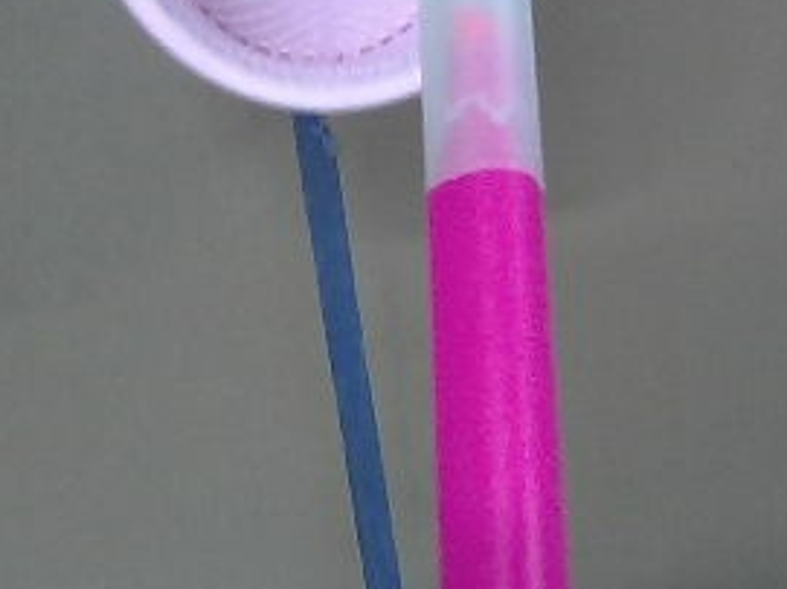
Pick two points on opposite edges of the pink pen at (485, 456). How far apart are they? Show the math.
Real span ≈ 1.4 cm
Opposite edges: (441, 459), (560, 453)
Span in pixels = sqrt((560 - 441)^2 + (459 - 453)^2) = 119 px
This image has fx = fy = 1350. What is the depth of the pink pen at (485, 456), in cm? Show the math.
Depth = focal length * real span / span in pixels = 1350 * 1.4 / 119 = 15.9 cm
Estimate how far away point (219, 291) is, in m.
0.361
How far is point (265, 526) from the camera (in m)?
0.375
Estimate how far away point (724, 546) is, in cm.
38.9
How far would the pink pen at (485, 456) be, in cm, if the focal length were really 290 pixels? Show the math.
Depth = focal length * real span / span in pixels = 290 * 1.4 / 119 = 3.4 cm
